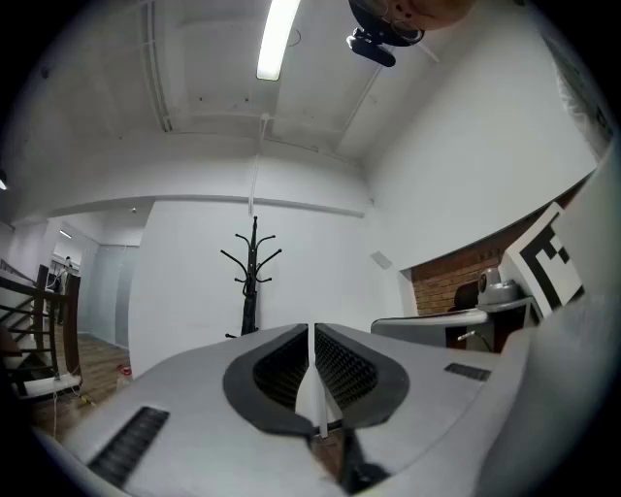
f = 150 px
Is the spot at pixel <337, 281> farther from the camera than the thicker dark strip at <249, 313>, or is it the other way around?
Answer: the spot at pixel <337, 281>
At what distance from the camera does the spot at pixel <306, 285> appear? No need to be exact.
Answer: 1.2 m
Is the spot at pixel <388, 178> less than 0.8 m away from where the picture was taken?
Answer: no
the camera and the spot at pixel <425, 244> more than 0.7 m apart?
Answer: yes
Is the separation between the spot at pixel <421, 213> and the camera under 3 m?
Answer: yes
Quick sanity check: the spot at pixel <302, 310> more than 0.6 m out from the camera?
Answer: yes
